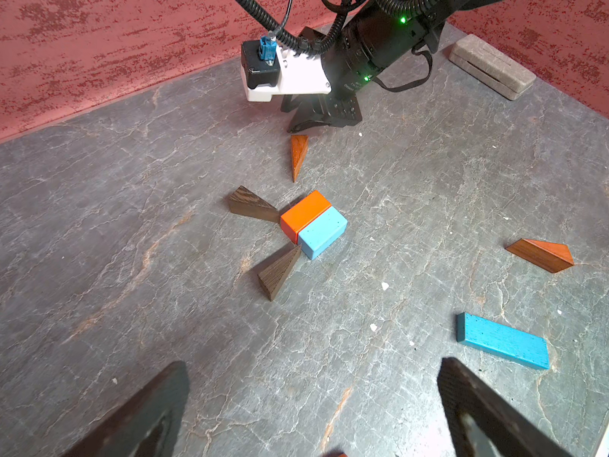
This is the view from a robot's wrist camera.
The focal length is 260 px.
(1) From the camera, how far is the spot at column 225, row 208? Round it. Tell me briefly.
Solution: 14 inches or so.
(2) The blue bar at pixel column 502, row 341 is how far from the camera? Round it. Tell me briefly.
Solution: It's roughly 11 inches from the lens.
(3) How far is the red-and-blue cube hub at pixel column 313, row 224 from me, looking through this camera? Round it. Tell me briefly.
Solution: Somewhere near 12 inches.
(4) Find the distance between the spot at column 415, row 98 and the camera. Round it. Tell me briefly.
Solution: About 19 inches.
